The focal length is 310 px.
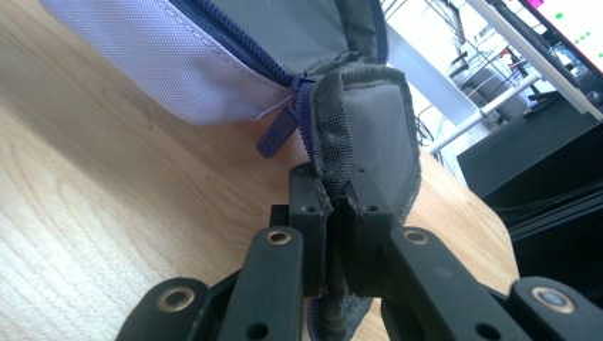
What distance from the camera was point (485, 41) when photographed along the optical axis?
2632 millimetres

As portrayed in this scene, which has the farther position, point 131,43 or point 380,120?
point 380,120

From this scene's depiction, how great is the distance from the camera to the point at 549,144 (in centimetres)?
130.4

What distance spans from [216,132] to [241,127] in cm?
1.9

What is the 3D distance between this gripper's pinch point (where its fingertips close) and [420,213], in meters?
0.184

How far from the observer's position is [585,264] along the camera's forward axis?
3.772 feet

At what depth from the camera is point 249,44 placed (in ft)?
0.292

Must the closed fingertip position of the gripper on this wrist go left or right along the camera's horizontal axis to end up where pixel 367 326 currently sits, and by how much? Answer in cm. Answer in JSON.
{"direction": "right", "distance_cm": 2.8}

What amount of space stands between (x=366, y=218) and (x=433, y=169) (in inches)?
11.36

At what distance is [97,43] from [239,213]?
10.1 centimetres

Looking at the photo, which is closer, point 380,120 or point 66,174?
point 66,174

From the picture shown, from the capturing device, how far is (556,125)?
4.367ft

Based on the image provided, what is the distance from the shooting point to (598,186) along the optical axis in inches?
46.26

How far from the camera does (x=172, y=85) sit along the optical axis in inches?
3.61

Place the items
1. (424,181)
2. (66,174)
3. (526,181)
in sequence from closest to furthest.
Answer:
(66,174) < (424,181) < (526,181)

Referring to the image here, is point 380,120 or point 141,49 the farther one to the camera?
point 380,120

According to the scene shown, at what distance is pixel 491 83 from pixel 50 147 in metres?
3.021

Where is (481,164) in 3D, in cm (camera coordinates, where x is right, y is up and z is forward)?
(95.3, 3.1, 162.5)

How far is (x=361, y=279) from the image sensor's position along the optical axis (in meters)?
0.078

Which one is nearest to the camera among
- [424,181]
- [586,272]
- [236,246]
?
[236,246]

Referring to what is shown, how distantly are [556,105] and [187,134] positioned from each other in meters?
1.768

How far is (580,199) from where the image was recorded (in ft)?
3.819

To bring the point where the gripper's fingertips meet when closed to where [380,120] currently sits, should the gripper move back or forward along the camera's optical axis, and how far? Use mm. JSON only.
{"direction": "forward", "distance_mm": 46}

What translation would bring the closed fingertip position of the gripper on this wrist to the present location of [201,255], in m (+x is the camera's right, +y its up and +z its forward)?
(-0.054, -0.032, 0.028)

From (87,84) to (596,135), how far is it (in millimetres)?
1584

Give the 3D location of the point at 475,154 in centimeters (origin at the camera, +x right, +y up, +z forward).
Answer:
(97.7, 8.9, 172.1)

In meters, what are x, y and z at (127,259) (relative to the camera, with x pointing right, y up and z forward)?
(-0.069, -0.036, 0.123)
